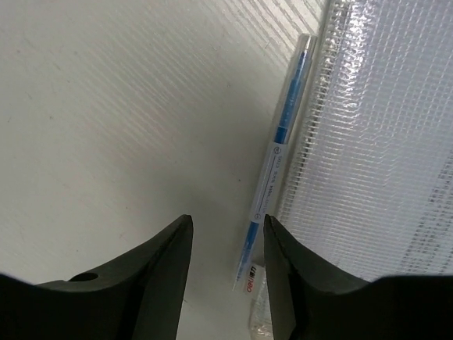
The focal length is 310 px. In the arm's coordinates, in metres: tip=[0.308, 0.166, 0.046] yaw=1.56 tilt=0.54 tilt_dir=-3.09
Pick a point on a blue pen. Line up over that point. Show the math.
Blue pen: at (272, 168)
Going straight down, the gripper lands at: (232, 197)
Offset right in the image ≈ 0.023 m
Offset up in the image ≈ 0.018 m
Image right, in the arm's axes = (cos(yaw), sin(yaw)) = (cos(1.56), sin(1.56)) = (0.011, 1.000)
Image up, in the arm's axes = (-sin(yaw), cos(yaw)) = (-1.000, 0.011)
Move = offset right × image right + offset up × image up = 0.023 × (0.011, 1.000) + 0.018 × (-1.000, 0.011) = (-0.018, 0.023) m
Target = tip + move = (0.308, 0.166) + (-0.018, 0.023) = (0.290, 0.189) m
Length of the move = √((-0.018)² + 0.023²) = 0.029 m
Lined up before the move (within 0.02 m)? 0.029 ≥ 0.02, so no
